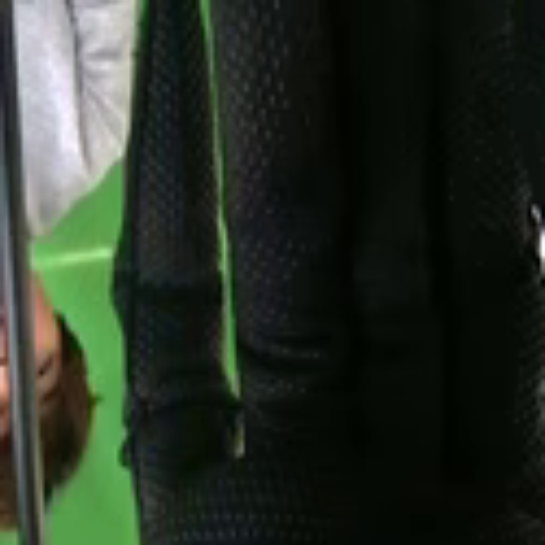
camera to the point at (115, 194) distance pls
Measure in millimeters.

1477 mm

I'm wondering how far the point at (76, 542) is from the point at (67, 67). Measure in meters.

1.092 m

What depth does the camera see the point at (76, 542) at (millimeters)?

1605 mm

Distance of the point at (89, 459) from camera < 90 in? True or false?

True

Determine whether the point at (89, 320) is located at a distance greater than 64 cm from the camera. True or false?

True

